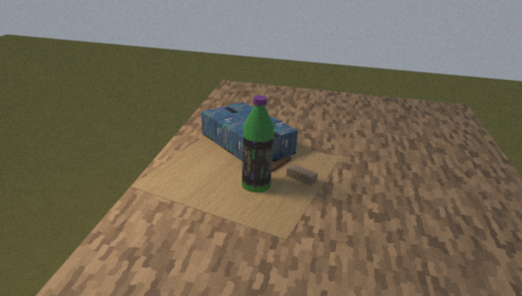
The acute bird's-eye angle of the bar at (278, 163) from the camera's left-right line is 52°.
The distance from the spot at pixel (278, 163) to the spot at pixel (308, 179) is 11 cm.
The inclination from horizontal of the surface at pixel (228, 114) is 0°.
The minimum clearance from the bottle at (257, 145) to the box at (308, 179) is 5 cm.
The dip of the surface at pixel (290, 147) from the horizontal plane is 90°.
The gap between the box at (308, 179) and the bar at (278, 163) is 4 cm.
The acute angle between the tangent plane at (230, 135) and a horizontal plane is 90°.
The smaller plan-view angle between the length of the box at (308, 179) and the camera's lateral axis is 38°.
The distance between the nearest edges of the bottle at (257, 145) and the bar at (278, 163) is 4 cm.
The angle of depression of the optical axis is 27°.
